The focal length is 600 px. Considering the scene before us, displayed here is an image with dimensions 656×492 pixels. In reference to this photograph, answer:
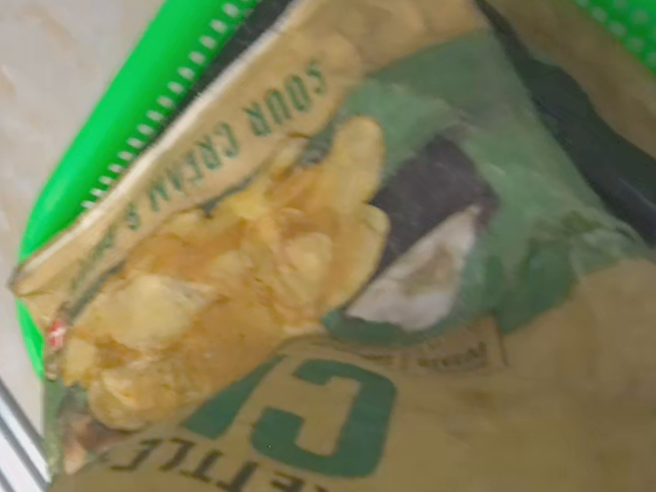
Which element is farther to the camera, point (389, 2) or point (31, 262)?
point (31, 262)

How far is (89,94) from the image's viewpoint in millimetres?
375

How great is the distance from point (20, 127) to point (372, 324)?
30.8 centimetres

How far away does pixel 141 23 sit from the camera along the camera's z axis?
36.5 centimetres

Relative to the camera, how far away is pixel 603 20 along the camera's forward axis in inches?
9.23

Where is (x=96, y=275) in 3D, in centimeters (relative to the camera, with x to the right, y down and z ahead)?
(-9.8, 1.1, 24.0)

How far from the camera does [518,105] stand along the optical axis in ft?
0.683

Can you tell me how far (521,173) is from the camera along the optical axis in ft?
0.663

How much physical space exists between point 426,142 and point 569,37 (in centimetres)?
5.8

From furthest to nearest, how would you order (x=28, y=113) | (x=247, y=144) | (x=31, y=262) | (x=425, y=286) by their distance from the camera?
1. (x=28, y=113)
2. (x=31, y=262)
3. (x=247, y=144)
4. (x=425, y=286)

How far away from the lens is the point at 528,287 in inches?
7.71

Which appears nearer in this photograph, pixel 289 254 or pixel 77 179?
pixel 289 254

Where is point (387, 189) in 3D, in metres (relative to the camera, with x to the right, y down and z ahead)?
(0.016, -0.016, 0.209)

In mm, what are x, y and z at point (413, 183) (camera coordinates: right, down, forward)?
(23, -17, 207)

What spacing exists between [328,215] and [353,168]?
16mm

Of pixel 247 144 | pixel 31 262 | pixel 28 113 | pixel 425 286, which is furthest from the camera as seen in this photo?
pixel 28 113

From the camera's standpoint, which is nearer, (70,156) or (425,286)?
(425,286)

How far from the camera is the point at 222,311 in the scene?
0.737 feet

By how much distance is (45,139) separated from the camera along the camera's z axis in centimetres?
38.4

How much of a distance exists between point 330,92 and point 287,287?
0.063 meters

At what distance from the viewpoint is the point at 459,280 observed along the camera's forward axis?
0.200 meters

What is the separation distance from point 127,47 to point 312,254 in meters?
0.228

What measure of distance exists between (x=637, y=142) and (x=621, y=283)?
5.2cm
